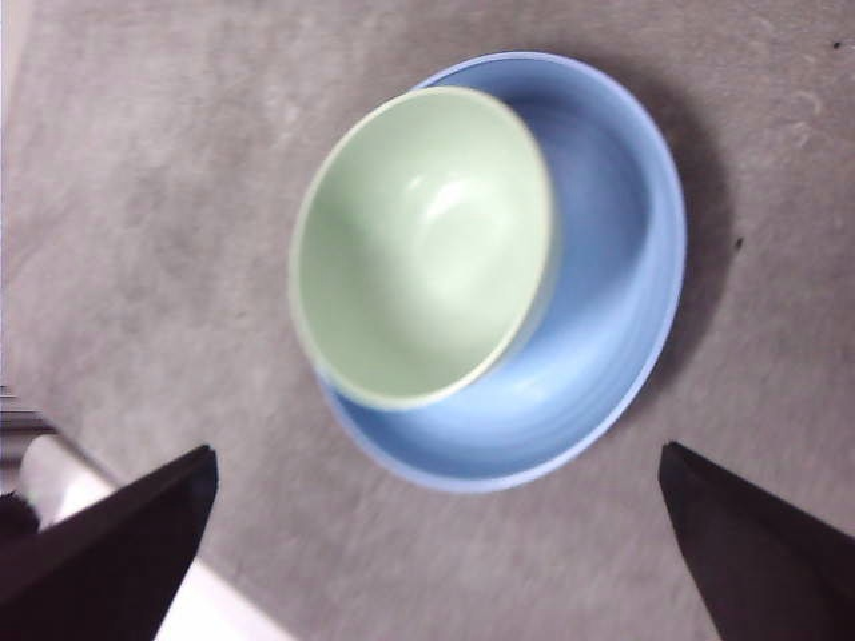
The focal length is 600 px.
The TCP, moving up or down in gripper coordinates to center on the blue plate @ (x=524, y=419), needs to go 7.1 centimeters down.
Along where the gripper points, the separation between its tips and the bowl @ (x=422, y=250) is 20.8 centimeters.
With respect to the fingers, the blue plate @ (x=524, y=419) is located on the right.
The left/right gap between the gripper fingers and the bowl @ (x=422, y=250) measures 0.9 centimeters to the left.
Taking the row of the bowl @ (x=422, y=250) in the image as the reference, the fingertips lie below it.
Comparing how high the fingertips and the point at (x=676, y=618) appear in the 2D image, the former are higher.
